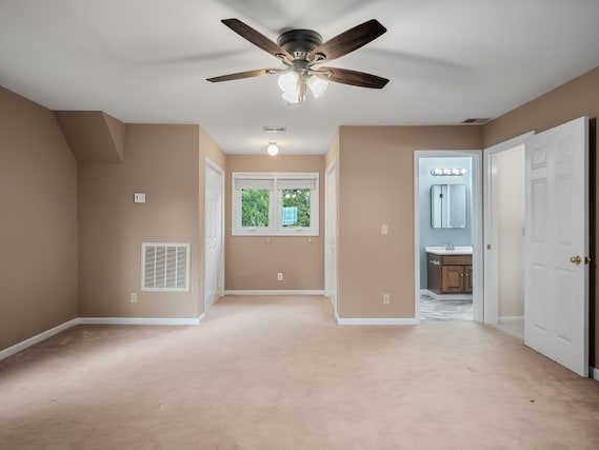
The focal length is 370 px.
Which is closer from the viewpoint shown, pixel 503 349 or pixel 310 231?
pixel 503 349

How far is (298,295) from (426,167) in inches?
124

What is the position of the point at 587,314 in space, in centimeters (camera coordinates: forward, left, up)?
(291, -222, -69)

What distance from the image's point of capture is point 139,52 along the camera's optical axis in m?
2.57

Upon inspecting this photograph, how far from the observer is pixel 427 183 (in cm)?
656

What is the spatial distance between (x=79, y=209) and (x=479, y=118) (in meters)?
4.82

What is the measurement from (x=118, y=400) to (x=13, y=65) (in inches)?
103

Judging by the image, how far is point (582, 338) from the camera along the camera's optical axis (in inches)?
115

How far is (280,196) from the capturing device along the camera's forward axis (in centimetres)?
641

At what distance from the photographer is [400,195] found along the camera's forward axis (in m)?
4.50

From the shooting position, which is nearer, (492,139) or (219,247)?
(492,139)

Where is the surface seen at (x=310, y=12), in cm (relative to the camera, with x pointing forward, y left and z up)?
(209, -6, 119)

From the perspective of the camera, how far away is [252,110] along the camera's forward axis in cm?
385

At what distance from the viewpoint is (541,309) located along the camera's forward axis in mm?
3426

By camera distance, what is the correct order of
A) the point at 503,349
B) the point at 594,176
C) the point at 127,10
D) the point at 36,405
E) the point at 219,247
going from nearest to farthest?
the point at 127,10 < the point at 36,405 < the point at 594,176 < the point at 503,349 < the point at 219,247

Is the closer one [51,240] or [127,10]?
[127,10]

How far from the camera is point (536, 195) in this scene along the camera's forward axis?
3.47 metres

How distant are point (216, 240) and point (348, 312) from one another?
95.9 inches

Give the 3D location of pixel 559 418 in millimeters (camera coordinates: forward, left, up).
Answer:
(2333, -1610, -1200)

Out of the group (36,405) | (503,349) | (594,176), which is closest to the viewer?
(36,405)

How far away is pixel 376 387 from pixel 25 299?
337 centimetres

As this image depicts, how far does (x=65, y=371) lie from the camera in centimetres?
302

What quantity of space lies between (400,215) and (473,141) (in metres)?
1.27
